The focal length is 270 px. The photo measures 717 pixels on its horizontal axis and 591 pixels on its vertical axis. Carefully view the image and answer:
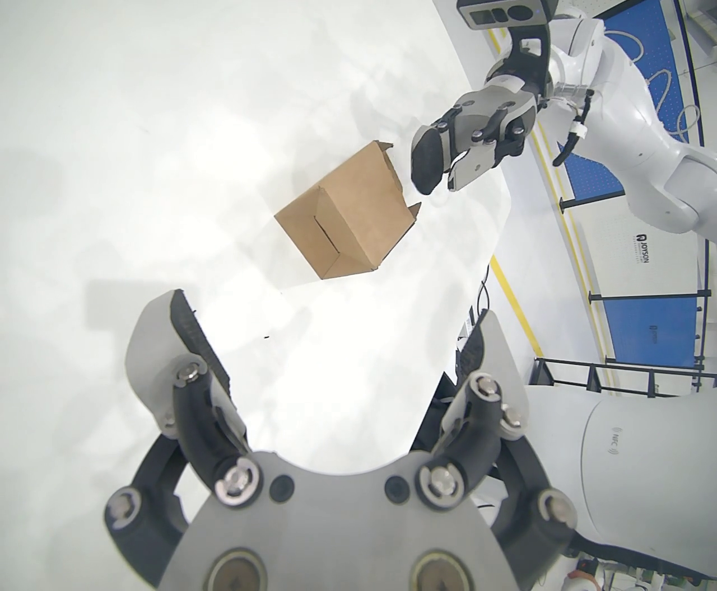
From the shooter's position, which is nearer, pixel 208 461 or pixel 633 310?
pixel 208 461

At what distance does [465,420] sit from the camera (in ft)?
0.247

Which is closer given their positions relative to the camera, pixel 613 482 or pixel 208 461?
pixel 208 461

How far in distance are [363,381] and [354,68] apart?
0.387 meters

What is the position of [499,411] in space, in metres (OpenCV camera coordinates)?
(0.045, 0.032, 0.076)

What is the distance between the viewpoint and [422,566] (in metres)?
0.047

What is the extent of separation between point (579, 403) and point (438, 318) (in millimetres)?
263

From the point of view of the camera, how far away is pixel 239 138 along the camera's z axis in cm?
23.4

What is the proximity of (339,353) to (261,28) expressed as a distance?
34.0 centimetres

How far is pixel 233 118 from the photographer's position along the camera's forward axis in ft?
0.756

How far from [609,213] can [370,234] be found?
11.976 feet

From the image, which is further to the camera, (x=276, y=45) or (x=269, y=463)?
(x=276, y=45)

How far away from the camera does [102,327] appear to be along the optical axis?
0.171 meters

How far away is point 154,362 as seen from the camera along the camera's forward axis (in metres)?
0.077

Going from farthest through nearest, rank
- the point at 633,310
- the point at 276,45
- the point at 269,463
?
1. the point at 633,310
2. the point at 276,45
3. the point at 269,463

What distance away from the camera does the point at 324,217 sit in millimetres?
220

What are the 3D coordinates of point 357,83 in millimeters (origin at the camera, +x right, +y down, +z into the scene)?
(18, -270, 323)

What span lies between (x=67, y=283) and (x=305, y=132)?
0.800ft

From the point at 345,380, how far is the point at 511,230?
7.304ft

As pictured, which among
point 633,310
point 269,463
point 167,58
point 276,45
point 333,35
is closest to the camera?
point 269,463

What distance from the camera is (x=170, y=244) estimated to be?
0.199 m

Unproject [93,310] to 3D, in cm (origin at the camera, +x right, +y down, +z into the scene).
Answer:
(-16.4, 0.7, 16.9)

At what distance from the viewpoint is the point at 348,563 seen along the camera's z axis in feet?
0.154
